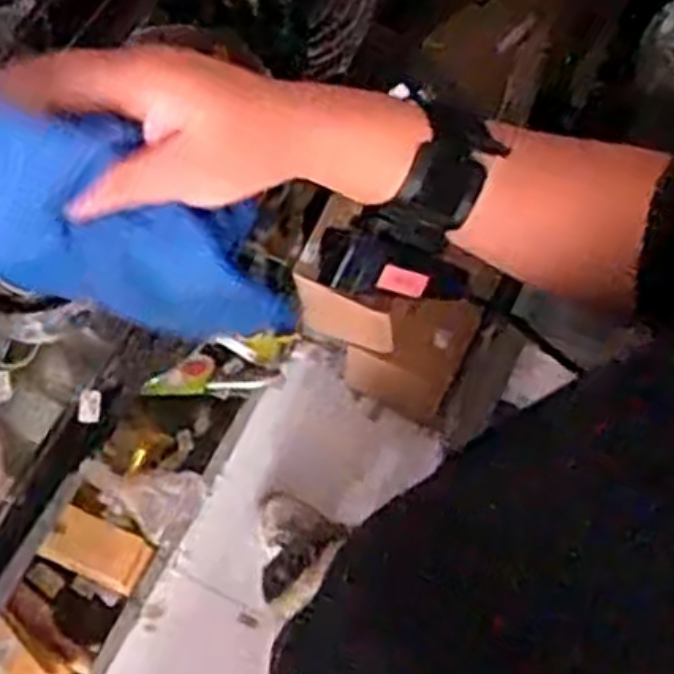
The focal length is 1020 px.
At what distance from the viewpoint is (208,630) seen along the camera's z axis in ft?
4.887

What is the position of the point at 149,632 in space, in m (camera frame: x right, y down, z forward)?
(-0.263, 0.412, 1.453)

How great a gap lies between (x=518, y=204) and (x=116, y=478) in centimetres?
101.3

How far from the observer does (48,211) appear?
42.0 cm

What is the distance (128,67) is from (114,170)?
43 mm

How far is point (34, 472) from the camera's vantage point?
133.2cm

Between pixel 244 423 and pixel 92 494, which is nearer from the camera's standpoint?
pixel 92 494

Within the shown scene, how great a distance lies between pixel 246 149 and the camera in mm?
434

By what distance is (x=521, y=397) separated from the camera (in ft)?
4.862

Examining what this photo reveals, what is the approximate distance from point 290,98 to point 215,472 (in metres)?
1.185

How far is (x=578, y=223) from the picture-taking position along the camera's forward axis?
0.489m

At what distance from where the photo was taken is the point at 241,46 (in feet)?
3.632

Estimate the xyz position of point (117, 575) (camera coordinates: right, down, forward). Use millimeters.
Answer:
(-300, 324, 1407)

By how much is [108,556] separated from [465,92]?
2.881 ft

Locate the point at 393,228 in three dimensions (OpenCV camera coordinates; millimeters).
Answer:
(27, -52, 482)

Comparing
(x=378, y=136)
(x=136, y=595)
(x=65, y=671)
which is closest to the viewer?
(x=378, y=136)

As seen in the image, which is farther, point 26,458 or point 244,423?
point 244,423

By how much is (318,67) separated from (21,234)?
0.772 metres

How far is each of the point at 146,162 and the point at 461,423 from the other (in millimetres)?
1160

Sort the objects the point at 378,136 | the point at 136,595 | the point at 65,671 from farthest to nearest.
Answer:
the point at 136,595
the point at 65,671
the point at 378,136

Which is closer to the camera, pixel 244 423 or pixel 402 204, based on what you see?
pixel 402 204

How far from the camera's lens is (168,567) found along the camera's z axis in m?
1.488

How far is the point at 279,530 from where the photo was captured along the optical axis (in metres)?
1.430
